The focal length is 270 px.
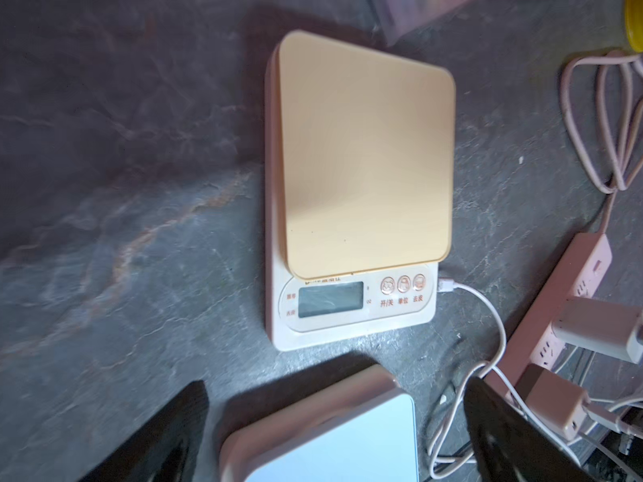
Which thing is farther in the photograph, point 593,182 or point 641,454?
point 641,454

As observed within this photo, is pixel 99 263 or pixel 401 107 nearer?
pixel 99 263

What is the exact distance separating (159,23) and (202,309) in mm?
148

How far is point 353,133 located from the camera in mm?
157

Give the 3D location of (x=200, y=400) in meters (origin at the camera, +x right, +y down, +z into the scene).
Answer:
(-0.041, 0.051, 0.094)

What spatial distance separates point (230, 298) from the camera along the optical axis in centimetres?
17.3

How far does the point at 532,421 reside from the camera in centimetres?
25.0

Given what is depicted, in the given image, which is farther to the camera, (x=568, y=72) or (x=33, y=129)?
(x=568, y=72)

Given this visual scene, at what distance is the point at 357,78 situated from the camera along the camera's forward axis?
6.06 inches

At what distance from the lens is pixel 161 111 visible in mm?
150

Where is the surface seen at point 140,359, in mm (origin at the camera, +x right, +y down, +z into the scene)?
(-101, 62, 158)

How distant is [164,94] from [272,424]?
0.196 metres

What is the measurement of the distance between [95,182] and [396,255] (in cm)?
17.4

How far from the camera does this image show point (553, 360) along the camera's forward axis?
0.914 ft

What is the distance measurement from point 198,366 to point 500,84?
0.333 meters

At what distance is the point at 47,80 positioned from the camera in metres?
0.133

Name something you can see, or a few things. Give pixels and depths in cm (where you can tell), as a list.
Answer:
- gold-topped scale [360,167]: 16.2 cm
- pink power strip [549,303]: 28.4 cm
- white cable plug [446,285]

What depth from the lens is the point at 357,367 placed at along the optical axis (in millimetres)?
216
